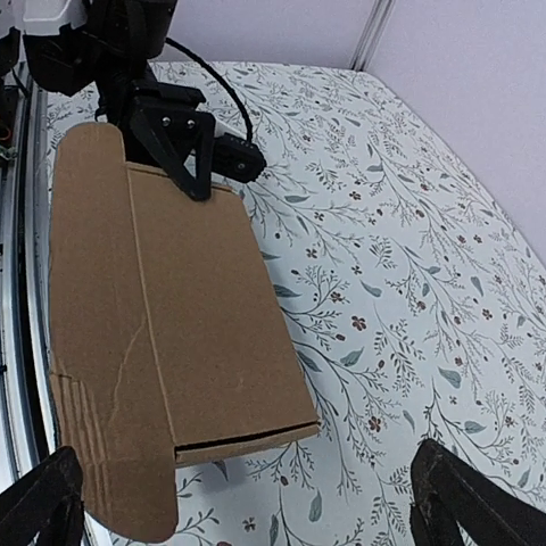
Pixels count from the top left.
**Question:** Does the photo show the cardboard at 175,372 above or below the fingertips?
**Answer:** The cardboard at 175,372 appears above the fingertips in the photo.

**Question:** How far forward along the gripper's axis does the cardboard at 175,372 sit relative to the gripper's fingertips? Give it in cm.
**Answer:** 7.5cm from the fingertips.

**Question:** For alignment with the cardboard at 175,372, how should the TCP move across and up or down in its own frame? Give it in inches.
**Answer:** It's 1.2in to the left and 1.1in down in the gripper's frame.

